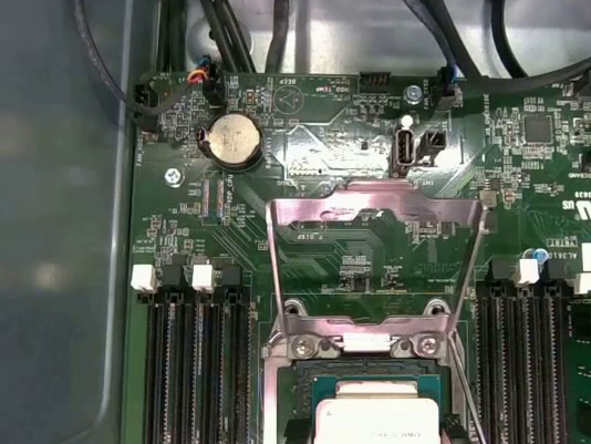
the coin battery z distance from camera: 6.6 inches.
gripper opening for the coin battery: 0.9 inches.
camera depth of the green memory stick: 6.0 inches.
